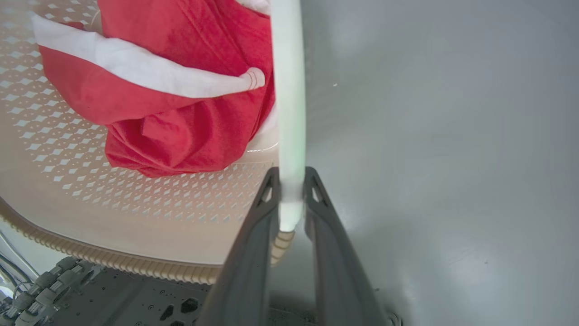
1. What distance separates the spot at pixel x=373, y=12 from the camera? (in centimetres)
22cm.
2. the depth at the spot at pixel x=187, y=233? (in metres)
Roughly 0.19m.
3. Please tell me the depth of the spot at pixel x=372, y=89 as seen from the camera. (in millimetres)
The spot at pixel x=372, y=89 sits about 241mm away.
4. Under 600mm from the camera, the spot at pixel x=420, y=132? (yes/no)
yes
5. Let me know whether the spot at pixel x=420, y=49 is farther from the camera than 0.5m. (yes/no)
no
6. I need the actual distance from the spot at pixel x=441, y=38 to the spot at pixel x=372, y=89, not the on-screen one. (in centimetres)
About 8cm apart.
